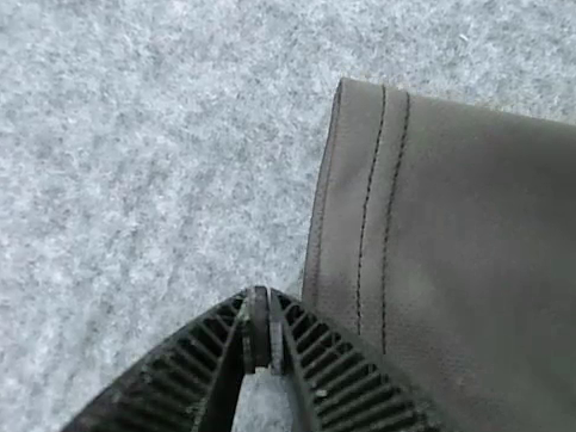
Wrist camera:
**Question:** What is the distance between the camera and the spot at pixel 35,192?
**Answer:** 14.3 cm, roughly.

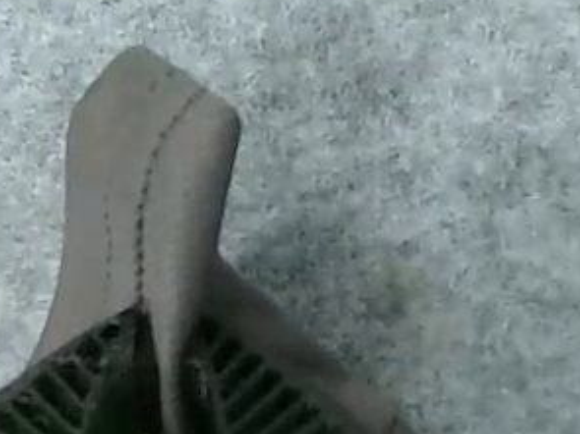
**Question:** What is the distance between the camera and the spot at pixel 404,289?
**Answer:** 15.1 cm, roughly.

